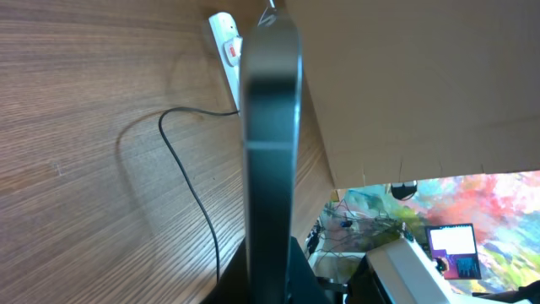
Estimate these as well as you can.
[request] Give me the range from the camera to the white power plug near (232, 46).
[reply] About 51.0 centimeters.
